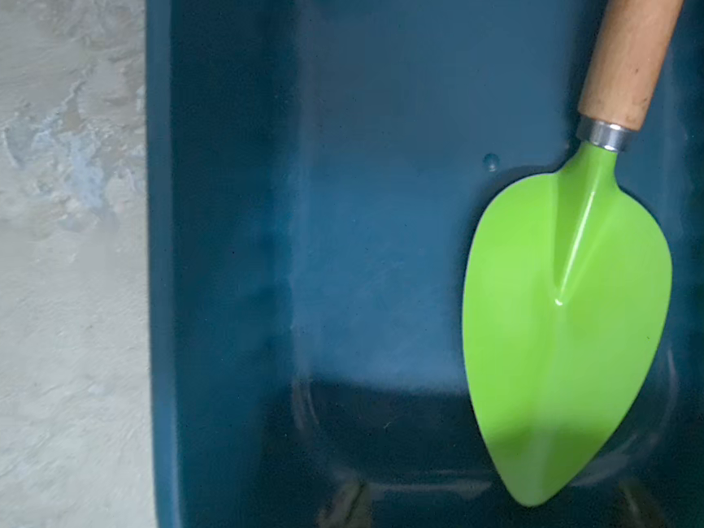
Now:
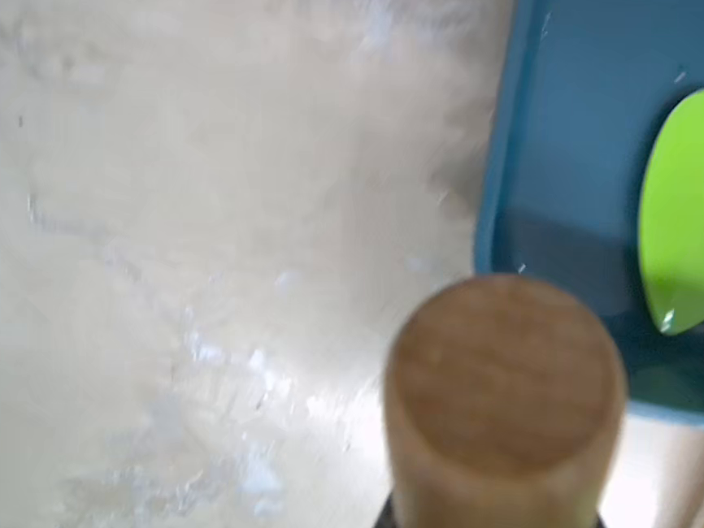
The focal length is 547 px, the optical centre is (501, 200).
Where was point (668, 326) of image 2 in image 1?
[534, 494]
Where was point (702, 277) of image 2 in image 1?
[568, 415]
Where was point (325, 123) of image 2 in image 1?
[37, 321]
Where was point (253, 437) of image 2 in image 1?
out of view
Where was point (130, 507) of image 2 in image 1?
out of view
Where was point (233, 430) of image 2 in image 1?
out of view
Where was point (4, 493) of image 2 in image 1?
out of view
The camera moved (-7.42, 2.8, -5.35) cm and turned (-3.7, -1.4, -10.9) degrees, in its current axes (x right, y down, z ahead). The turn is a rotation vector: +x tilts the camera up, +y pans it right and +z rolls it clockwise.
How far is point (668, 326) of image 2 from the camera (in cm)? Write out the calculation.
Match in image 1: (534, 494)
Lens distortion: small, but non-square pixels can throw off triangulation
Depth ≈ 24.1 cm
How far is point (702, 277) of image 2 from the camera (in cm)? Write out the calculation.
Match in image 1: (568, 415)
Lens distortion: small, but non-square pixels can throw off triangulation
Depth ≈ 24.2 cm
